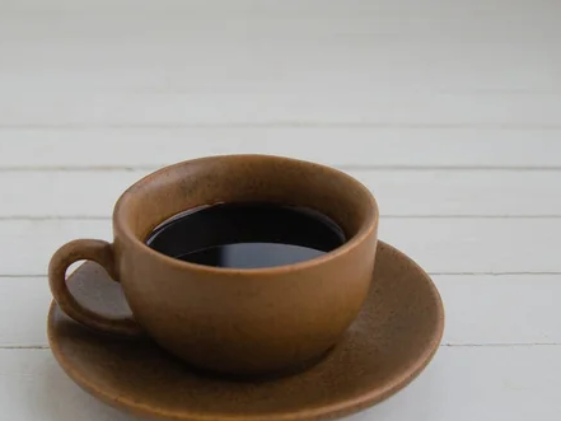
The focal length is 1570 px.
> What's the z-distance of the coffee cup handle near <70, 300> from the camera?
around 23.0 in
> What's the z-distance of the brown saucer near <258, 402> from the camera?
around 21.5 in
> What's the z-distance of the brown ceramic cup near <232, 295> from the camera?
around 21.2 in
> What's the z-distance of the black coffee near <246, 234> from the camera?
around 23.6 in
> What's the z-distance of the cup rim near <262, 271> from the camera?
around 21.1 in
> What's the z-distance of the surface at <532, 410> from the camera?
around 23.3 in
